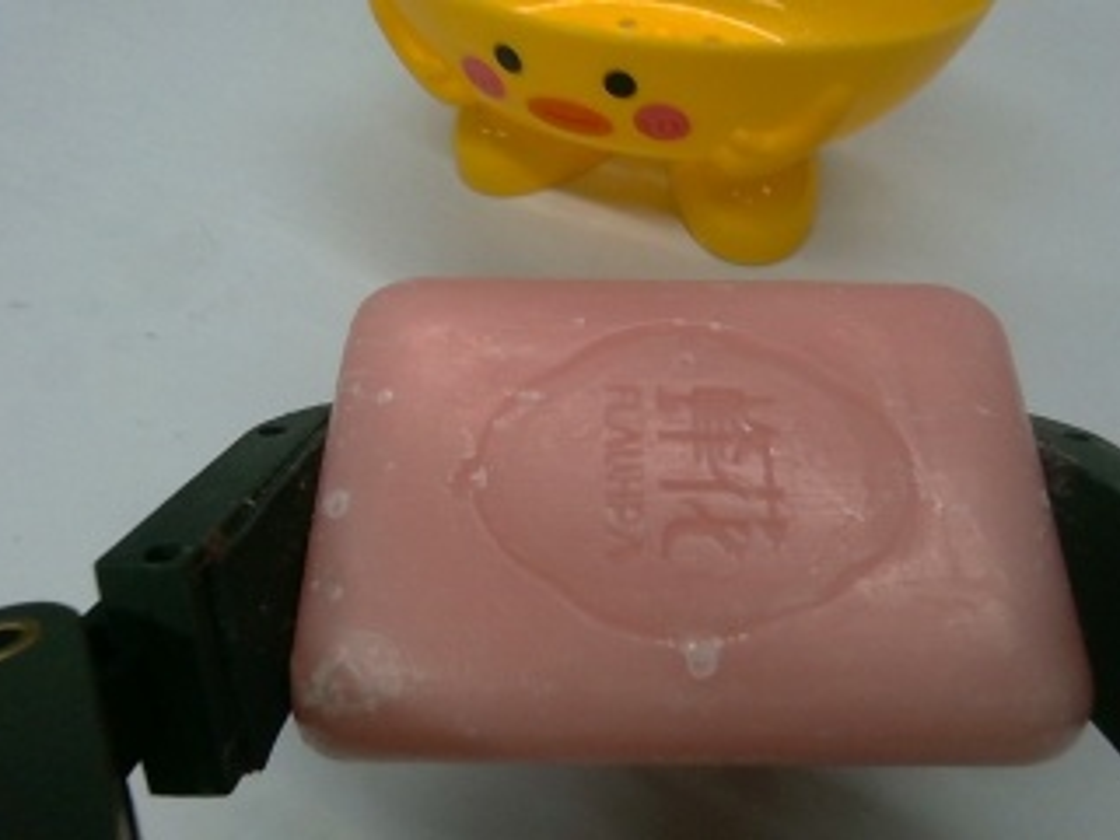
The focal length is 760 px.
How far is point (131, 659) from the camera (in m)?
0.063
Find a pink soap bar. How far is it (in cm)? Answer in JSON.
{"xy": [684, 540], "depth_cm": 7.2}
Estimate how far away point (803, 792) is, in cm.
11.6
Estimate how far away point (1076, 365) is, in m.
0.151
